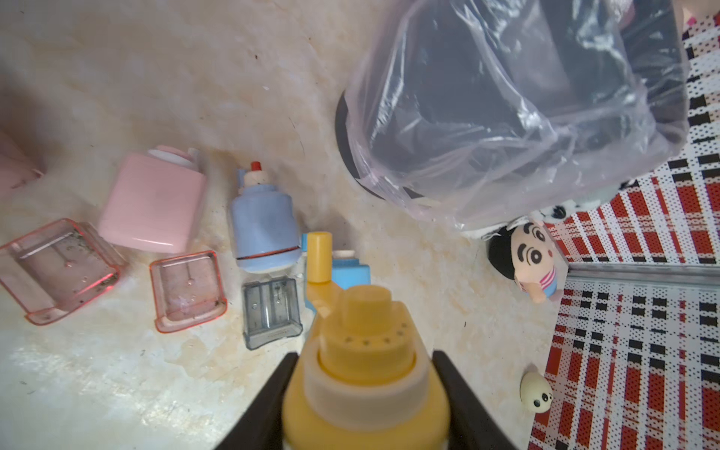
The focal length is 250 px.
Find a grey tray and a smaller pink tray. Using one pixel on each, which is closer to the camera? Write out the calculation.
Grey tray: pixel (271, 311), depth ≈ 29.5 cm
Smaller pink tray: pixel (189, 290), depth ≈ 25.6 cm
Comparison: 25.6 < 29.5
Closer: smaller pink tray
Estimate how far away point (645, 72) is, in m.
0.233
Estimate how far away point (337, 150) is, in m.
0.360
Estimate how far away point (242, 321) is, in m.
0.280
